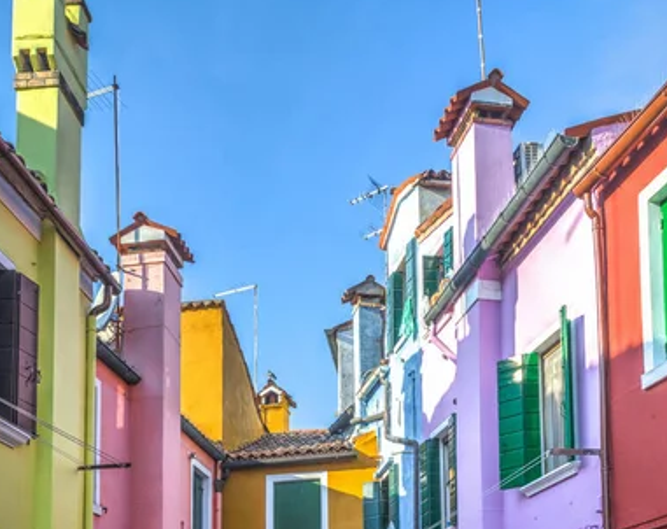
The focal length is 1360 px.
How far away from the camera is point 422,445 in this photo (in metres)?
16.7

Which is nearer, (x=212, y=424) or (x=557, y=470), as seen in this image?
(x=557, y=470)

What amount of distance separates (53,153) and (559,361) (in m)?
4.95

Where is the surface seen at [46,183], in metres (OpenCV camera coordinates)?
(-2.58, -0.73, 12.12)

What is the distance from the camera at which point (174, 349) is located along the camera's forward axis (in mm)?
17585

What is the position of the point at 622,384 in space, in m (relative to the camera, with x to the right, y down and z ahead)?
(2.12, 0.88, 10.06)

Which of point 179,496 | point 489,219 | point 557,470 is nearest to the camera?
point 557,470

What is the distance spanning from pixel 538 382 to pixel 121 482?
596cm

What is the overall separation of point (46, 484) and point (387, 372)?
31.2ft

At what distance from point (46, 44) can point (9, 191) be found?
84.6 inches

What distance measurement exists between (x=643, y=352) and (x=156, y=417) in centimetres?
846

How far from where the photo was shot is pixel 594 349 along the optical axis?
426 inches

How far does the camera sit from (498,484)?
13.3 meters

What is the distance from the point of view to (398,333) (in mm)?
19088

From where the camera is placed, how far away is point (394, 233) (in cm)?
1997

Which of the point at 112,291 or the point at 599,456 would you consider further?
the point at 112,291

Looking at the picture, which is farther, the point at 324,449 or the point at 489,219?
the point at 324,449

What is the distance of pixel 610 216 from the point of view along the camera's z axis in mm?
10448

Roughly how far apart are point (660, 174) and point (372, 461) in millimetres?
13939

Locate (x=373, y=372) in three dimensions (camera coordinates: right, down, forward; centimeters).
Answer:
(65, 175, 2216)

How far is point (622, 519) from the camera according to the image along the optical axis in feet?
32.9

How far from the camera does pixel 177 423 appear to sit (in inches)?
696

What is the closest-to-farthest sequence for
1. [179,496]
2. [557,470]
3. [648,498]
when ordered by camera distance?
[648,498]
[557,470]
[179,496]
